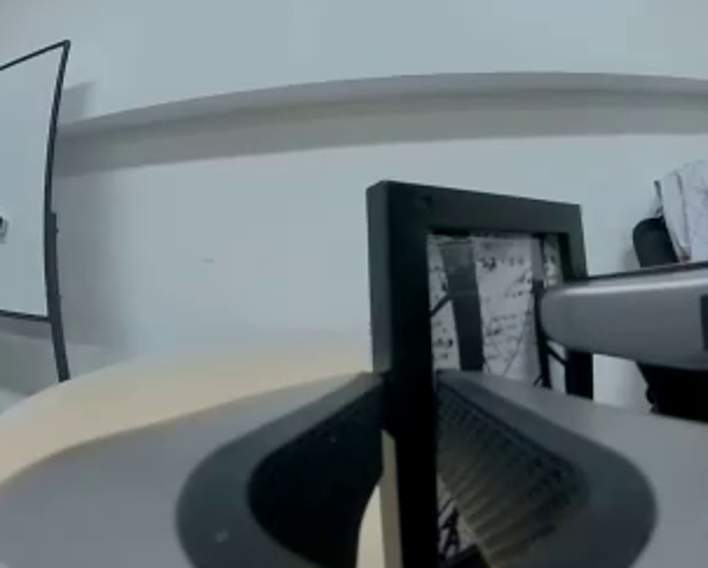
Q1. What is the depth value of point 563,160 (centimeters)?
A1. 99 cm

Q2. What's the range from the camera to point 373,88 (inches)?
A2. 38 in

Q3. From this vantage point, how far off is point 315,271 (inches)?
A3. 46 in

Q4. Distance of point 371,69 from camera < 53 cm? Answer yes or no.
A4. no

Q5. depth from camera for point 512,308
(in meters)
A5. 0.13 m

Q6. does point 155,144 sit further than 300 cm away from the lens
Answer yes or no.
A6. no

